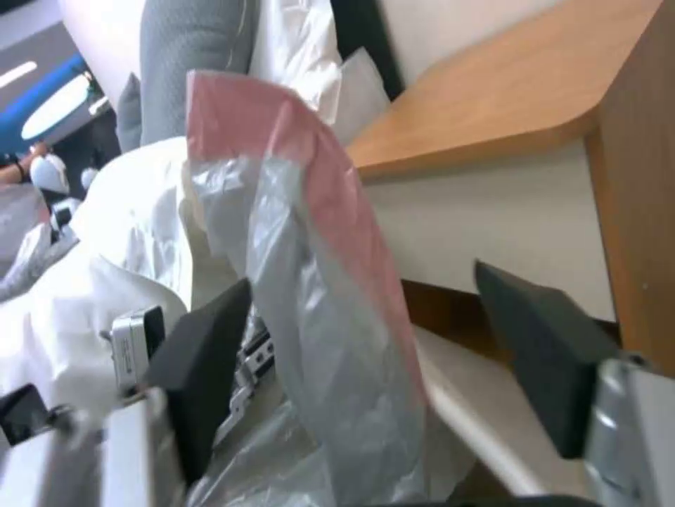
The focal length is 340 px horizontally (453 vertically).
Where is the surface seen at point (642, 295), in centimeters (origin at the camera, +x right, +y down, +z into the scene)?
(29.6, 3.3, 33.1)

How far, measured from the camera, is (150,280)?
465mm

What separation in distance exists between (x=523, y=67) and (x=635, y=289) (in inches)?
8.33

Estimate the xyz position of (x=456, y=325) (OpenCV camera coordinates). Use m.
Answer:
(0.251, 0.119, 0.731)

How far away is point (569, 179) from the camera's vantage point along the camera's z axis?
29.1cm

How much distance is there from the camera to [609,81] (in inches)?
10.43

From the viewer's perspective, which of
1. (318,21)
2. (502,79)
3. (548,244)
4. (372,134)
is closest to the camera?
(548,244)

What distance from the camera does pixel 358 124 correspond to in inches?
27.58

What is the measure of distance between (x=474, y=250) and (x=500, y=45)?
275mm

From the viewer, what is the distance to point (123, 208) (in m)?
0.424

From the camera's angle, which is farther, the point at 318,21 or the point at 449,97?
the point at 318,21

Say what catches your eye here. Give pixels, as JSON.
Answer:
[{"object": "bag", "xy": [330, 282]}]

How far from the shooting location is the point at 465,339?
69.6 cm

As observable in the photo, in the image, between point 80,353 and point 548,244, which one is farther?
point 80,353

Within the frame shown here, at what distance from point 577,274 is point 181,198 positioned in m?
0.409

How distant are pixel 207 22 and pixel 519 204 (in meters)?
0.598

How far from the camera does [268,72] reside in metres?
0.705

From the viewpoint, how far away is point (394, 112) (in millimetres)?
593
